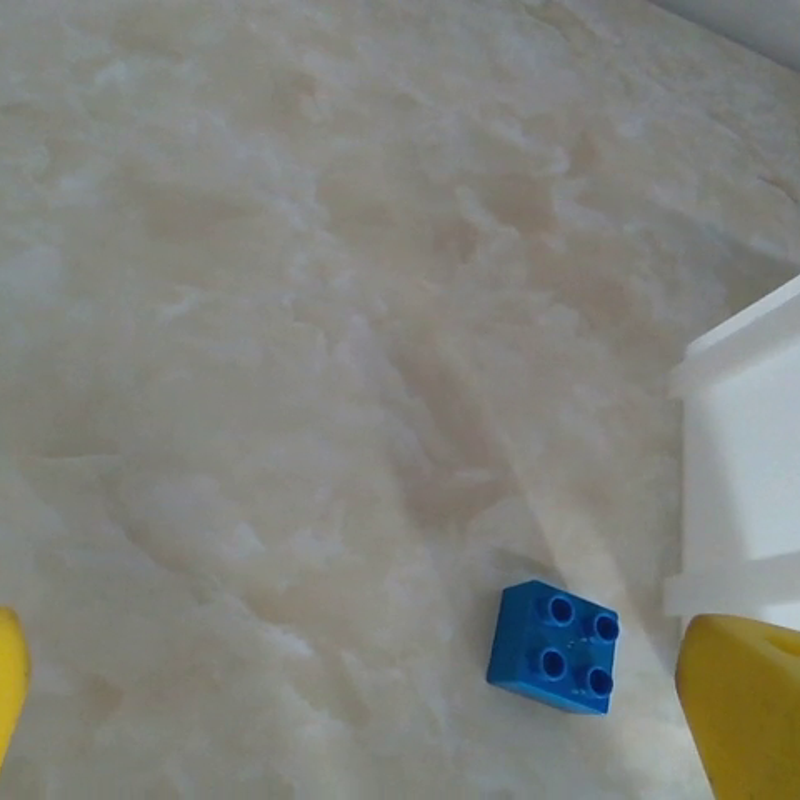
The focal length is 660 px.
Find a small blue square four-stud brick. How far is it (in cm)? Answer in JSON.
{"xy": [555, 647], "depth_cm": 19.8}
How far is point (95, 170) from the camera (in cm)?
23.8
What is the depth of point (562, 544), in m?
0.234
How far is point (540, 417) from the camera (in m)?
0.253
